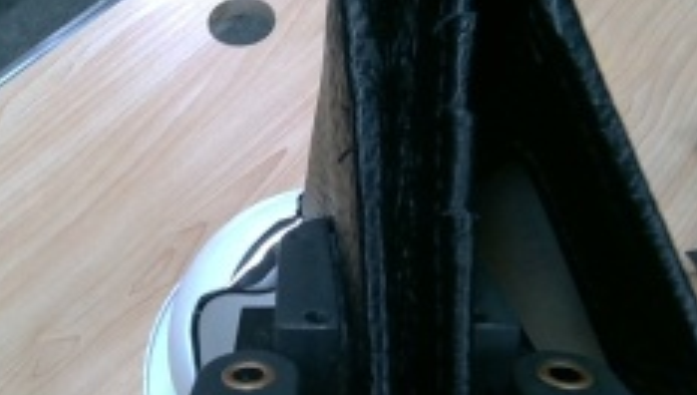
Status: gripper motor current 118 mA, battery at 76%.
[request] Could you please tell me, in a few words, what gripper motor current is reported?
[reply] 118 mA
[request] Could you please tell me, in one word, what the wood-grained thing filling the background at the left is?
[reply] Table
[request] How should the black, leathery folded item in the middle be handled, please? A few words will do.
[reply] Grip gently, avoid scuffing it
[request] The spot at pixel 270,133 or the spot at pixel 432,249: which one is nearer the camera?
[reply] the spot at pixel 432,249
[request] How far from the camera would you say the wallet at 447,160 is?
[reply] around 79mm
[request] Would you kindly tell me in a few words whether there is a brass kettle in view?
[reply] No, there isn't one
